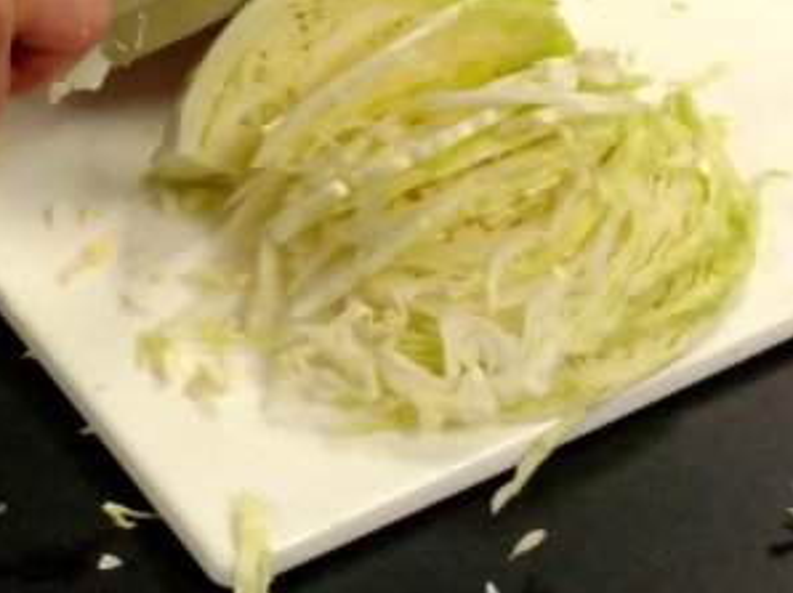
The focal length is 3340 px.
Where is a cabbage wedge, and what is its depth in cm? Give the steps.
Pixel: (451, 208)
Edges: (163, 160), (749, 261)
Size in pixels = sqrt((749 - 163)**2 + (261 - 160)**2) = 595 px
Actual size ~ 17.8 cm
Distance = focal length * actual size / size in pixels = 3340 * 17.8 / 595 = 99.9 cm
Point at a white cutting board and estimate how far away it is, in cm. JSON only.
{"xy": [626, 1], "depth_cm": 110.5}
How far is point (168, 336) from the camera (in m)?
0.999
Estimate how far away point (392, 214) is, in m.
1.000
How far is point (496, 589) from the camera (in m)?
0.942
